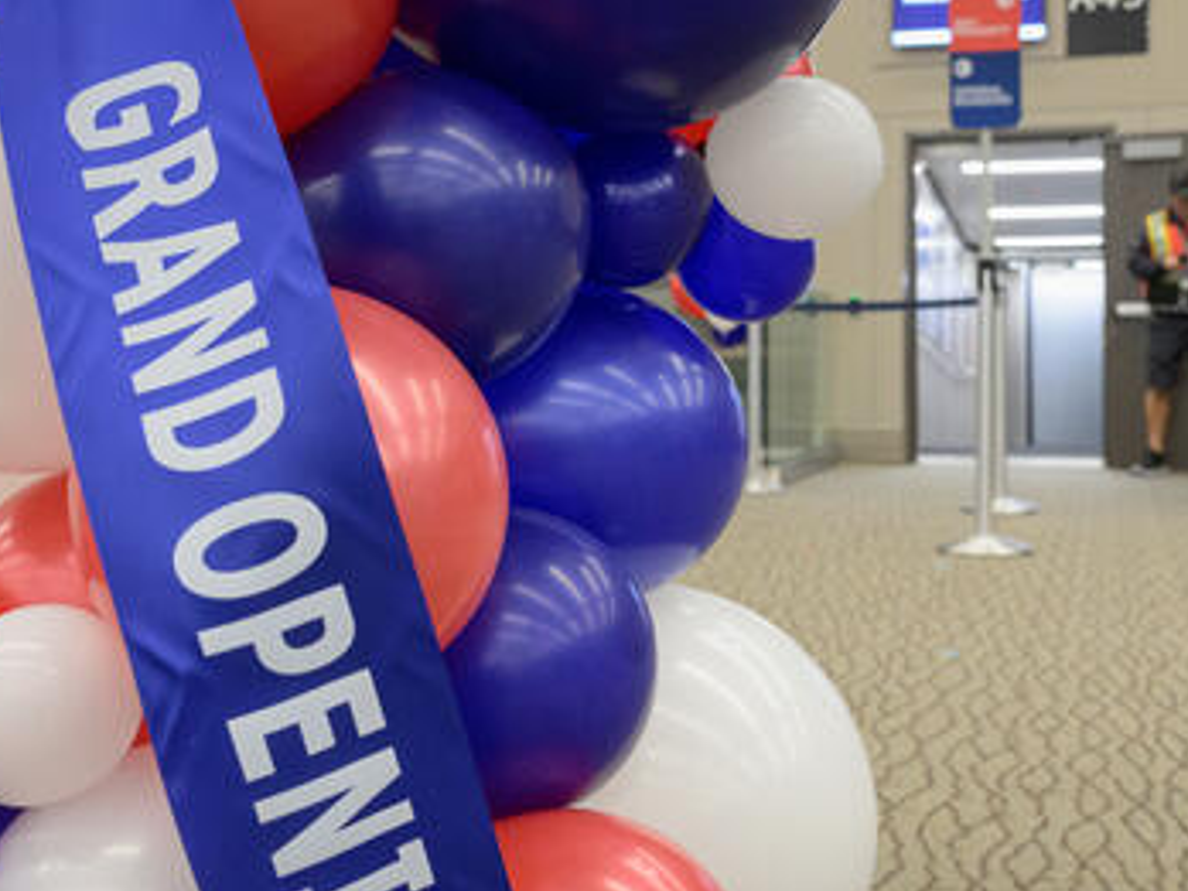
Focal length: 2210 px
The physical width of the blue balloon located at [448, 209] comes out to twenty centimetres.
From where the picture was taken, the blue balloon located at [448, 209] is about one hundred forty-five centimetres away.
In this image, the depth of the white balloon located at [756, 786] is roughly one hundred sixty-one centimetres.
